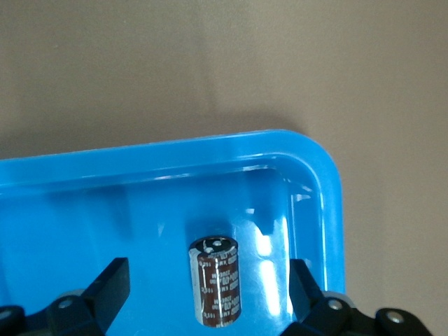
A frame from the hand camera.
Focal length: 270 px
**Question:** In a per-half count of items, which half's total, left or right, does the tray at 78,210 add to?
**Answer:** left

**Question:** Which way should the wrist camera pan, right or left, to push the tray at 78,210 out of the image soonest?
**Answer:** right

